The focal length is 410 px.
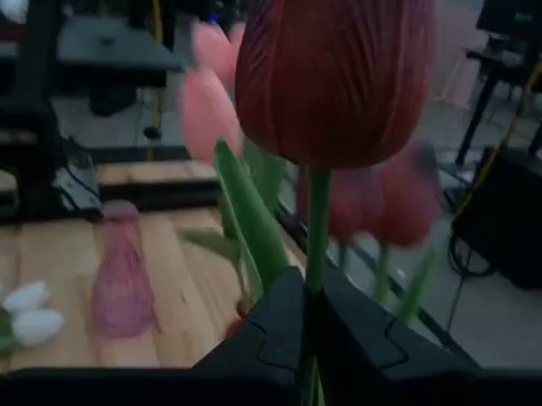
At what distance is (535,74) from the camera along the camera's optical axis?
1.920 meters

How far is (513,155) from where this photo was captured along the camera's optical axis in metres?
2.116

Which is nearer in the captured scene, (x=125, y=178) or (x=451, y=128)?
(x=125, y=178)

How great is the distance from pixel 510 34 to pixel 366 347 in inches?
117.83

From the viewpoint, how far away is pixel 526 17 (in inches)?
93.49

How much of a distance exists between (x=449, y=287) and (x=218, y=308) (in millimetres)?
1809

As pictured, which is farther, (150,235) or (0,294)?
(150,235)

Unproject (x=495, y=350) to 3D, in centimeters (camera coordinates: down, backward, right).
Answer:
(61.5, -168.1, 93.4)

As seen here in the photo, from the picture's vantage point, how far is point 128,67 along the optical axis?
3.040ft

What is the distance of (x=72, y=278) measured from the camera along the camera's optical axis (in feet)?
1.661

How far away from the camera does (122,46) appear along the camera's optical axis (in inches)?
40.74

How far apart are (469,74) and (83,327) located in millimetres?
5075

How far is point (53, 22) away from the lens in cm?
56.1

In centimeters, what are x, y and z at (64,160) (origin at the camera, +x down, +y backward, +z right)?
(-6.7, -65.0, -32.7)

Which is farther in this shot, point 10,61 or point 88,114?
point 88,114

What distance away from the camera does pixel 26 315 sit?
0.413 metres

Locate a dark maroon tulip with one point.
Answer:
(337, 65)

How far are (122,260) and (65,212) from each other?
0.795ft
